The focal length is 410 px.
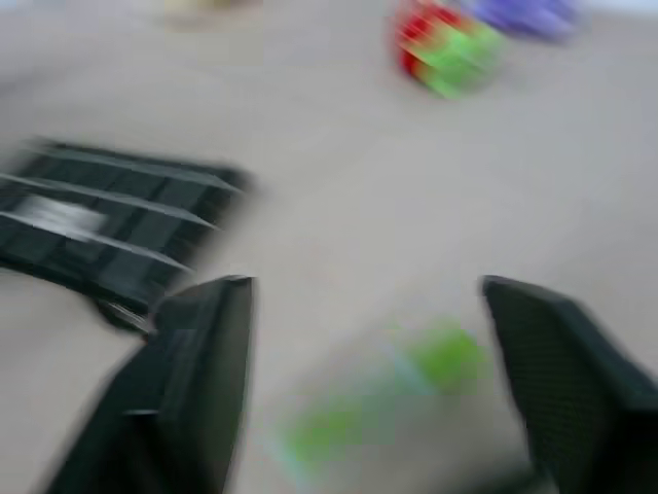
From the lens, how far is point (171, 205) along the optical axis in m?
0.28

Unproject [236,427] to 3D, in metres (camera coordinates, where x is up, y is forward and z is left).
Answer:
(-0.034, 0.076, 0.017)

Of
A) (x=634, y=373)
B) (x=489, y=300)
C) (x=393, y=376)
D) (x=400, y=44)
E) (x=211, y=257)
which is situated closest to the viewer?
(x=634, y=373)

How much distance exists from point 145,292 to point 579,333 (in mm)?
225

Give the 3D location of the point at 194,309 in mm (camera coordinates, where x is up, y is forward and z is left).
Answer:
(-11, 71, 23)

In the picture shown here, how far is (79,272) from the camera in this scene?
0.817ft

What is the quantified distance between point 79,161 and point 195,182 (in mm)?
112

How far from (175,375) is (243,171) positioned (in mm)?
266

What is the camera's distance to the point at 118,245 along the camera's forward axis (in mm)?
259

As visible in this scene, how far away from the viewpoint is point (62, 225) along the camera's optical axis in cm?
27.6

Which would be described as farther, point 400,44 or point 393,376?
point 400,44

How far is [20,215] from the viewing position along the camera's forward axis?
28.7 centimetres

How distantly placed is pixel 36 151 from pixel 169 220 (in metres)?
0.17

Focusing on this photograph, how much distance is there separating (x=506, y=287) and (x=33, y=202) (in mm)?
330

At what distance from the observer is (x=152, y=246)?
257mm

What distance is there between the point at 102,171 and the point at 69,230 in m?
0.06

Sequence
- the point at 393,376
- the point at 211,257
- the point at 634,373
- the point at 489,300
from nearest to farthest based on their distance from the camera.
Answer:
the point at 634,373 < the point at 489,300 < the point at 393,376 < the point at 211,257

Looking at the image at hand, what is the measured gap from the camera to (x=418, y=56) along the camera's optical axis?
0.39 m

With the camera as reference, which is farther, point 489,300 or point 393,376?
point 393,376

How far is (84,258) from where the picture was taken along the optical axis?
25.5 cm

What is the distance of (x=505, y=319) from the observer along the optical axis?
93 millimetres

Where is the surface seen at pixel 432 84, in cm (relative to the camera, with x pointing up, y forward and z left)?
(15.5, 38.8, -10.3)

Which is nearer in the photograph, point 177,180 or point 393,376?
point 393,376
